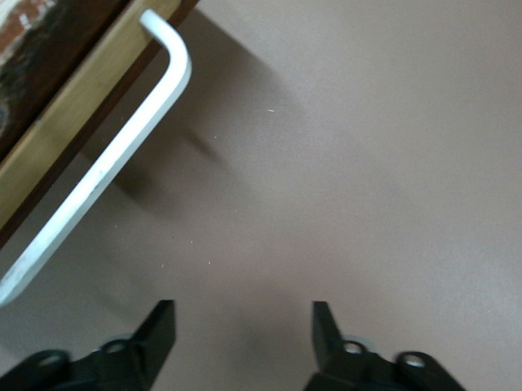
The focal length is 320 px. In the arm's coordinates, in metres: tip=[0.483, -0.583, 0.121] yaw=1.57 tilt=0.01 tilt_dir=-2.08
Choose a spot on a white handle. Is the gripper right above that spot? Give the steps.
White handle: at (171, 85)
Where the gripper would land: (254, 253)
Offset right in the image ≈ -0.030 m
Offset up in the image ≈ 0.116 m
Image right, in the arm's axes = (cos(yaw), sin(yaw)) = (cos(1.57), sin(1.57)) = (0.001, 1.000)
Image up, in the arm's axes = (-sin(yaw), cos(yaw)) = (-1.000, 0.001)
Move = offset right · image right + offset up · image up = -0.030 · (0.001, 1.000) + 0.116 · (-1.000, 0.001) = (-0.116, -0.030) m
Goal = tip + move = (0.483, -0.583) + (-0.116, -0.030) = (0.367, -0.613) m
Distance to move = √((-0.116)² + (-0.030)²) = 0.120 m
Lined up (within 0.02 m)? 0.120 ≥ 0.02, so no
